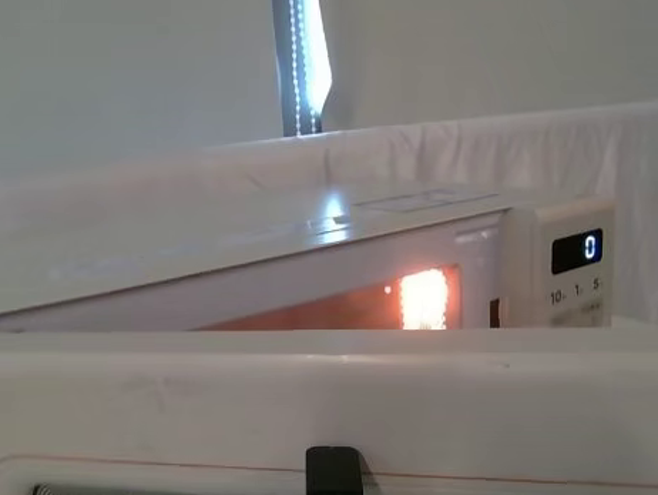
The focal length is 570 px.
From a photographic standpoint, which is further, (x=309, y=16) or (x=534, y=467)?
(x=309, y=16)

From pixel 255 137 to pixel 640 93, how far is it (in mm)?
806

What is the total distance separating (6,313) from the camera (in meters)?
0.230

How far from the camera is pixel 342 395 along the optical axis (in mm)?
173

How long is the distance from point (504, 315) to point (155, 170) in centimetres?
36.4

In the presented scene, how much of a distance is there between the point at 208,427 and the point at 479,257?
219mm

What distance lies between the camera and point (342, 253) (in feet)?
0.973

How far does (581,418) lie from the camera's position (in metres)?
0.170

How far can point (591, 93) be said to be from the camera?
3.667 feet

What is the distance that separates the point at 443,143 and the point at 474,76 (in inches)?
13.69

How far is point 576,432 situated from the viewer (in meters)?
0.170

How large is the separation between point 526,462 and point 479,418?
0.020 meters

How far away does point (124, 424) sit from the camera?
0.178m

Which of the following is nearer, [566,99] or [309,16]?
[309,16]

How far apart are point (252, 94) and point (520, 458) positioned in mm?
764

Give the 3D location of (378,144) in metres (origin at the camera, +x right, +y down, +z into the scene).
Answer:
(0.059, -0.124, 0.693)

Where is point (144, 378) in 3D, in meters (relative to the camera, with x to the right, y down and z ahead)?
(-0.059, 0.042, 0.176)

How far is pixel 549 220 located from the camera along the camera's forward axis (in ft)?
1.216

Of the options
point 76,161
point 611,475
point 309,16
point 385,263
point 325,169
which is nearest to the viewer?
point 611,475

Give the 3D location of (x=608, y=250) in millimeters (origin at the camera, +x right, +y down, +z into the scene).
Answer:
(197, 2, 408)

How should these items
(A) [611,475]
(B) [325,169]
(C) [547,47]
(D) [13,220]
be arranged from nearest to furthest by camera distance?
(A) [611,475] < (D) [13,220] < (B) [325,169] < (C) [547,47]

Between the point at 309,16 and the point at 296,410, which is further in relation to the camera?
the point at 309,16

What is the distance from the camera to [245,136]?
858 millimetres
